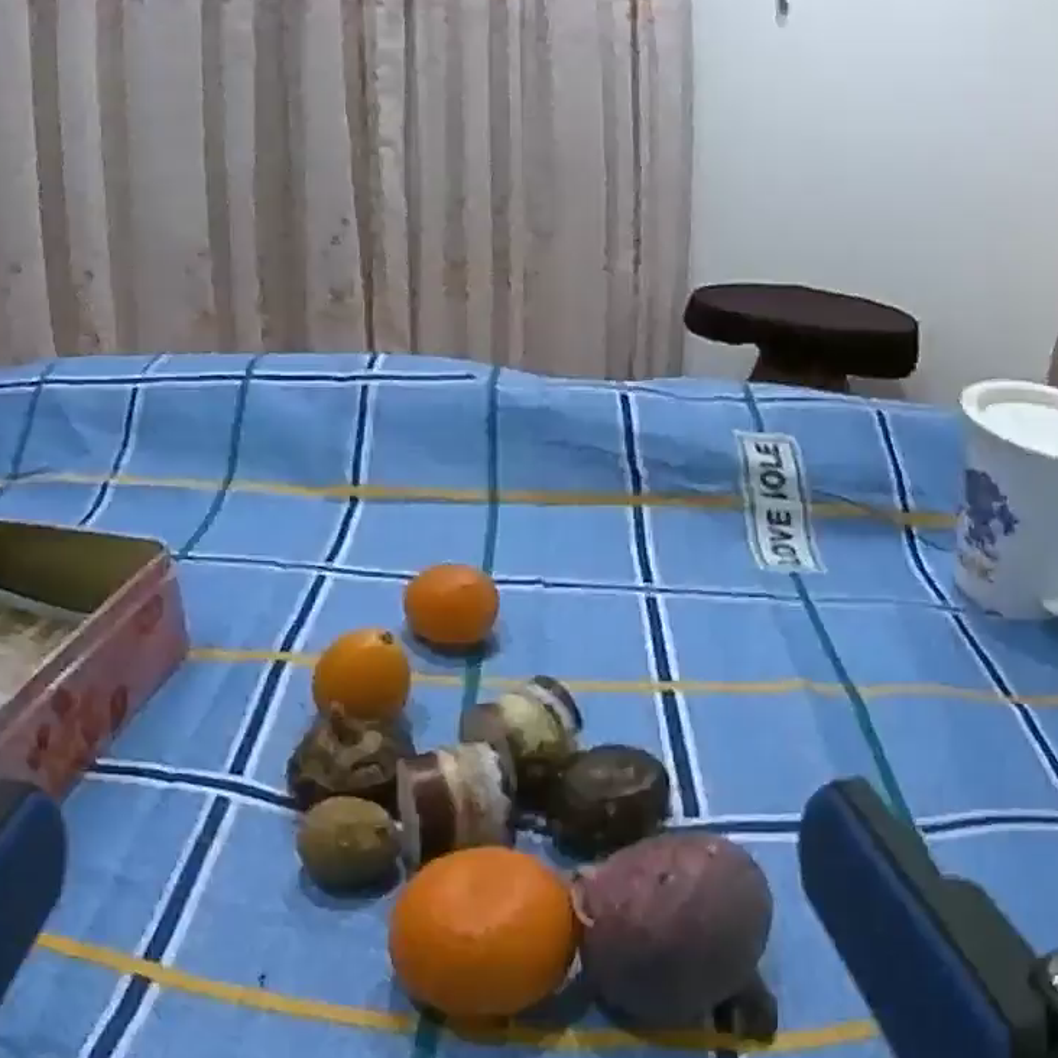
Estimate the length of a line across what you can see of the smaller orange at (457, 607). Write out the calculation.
Actual size ≈ 3.8 cm
Opposite edges: (403, 607), (497, 607)
Apparent size = 497 − 403 = 94 px
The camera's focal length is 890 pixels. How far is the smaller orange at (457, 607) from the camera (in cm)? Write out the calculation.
Depth = focal length × actual size ÷ apparent size = 890 × 3.8 ÷ 94 = 36.0 cm
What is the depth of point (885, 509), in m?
0.444
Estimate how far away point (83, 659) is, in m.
0.292
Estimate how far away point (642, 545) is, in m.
0.443
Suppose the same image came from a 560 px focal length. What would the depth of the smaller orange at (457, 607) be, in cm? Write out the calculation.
Depth = focal length × actual size ÷ apparent size = 560 × 3.8 ÷ 94 = 22.6 cm
